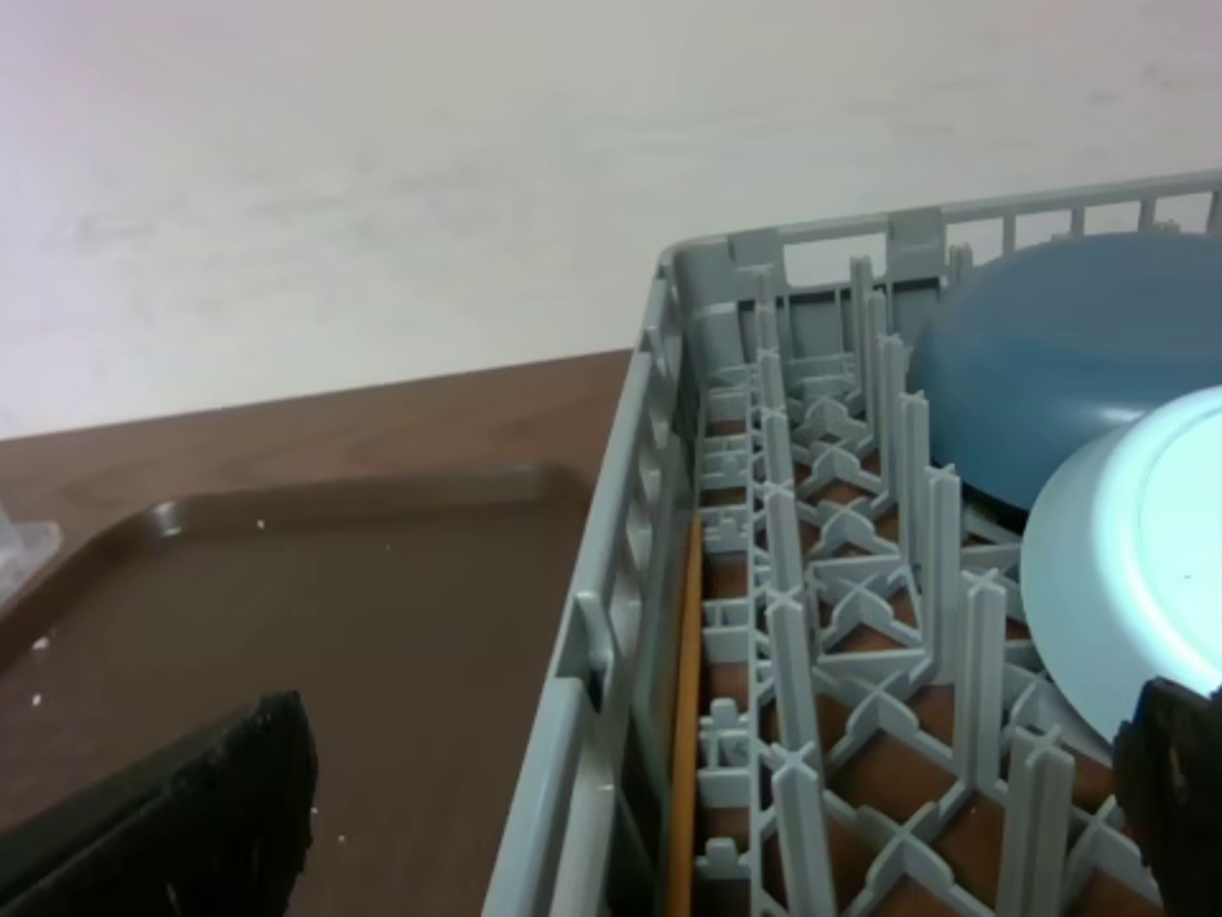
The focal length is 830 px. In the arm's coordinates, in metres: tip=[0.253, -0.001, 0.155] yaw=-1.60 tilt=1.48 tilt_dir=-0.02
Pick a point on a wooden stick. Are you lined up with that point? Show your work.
Wooden stick: at (686, 755)
Spot straight below the gripper: below the image
Error right in the image ≈ -0.031 m
Error up in the image ≈ 0.123 m
Image right, in the arm's axes = (cos(yaw), sin(yaw)) = (cos(-1.60), sin(-1.60)) = (-0.029, -1.000)
Image up, in the arm's axes = (-sin(yaw), cos(yaw)) = (1.000, -0.029)
Move = error right × image right + error up × image up = -0.031 × (-0.029, -1.000) + 0.123 × (1.000, -0.029) = (0.124, 0.027) m
New position = tip + move = (0.253, -0.001) + (0.124, 0.027) = (0.377, 0.026) m
Length of the move = √(0.124² + 0.027²) = 0.127 m
Lined up (within 0.02 m)? 0.127 ≥ 0.02, so no
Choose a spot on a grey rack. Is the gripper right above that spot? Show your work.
Grey rack: at (765, 396)
Spot straight below the gripper: below the image
Error right in the image ≈ 0.013 m
Error up in the image ≈ 0.319 m
Image right, in the arm's axes = (cos(yaw), sin(yaw)) = (cos(-1.60), sin(-1.60)) = (-0.029, -1.000)
Image up, in the arm's axes = (-sin(yaw), cos(yaw)) = (1.000, -0.029)
Move = error right × image right + error up × image up = 0.013 × (-0.029, -1.000) + 0.319 × (1.000, -0.029) = (0.319, -0.022) m
New position = tip + move = (0.253, -0.001) + (0.319, -0.022) = (0.572, -0.023) m
Length of the move = √(0.319² + (-0.022)²) = 0.320 m
Lined up (within 0.02 m)? 0.320 ≥ 0.02, so no
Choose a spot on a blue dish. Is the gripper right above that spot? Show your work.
Blue dish: at (1103, 322)
Spot straight below the gripper: below the image
Error right in the image ≈ 0.144 m
Error up in the image ≈ 0.233 m
Image right, in the arm's axes = (cos(yaw), sin(yaw)) = (cos(-1.60), sin(-1.60)) = (-0.029, -1.000)
Image up, in the arm's axes = (-sin(yaw), cos(yaw)) = (1.000, -0.029)
Move = error right × image right + error up × image up = 0.144 × (-0.029, -1.000) + 0.233 × (1.000, -0.029) = (0.229, -0.151) m
New position = tip + move = (0.253, -0.001) + (0.229, -0.151) = (0.482, -0.152) m
Length of the move = √(0.229² + (-0.151)²) = 0.274 m
Lined up (within 0.02 m)? 0.274 ≥ 0.02, so no
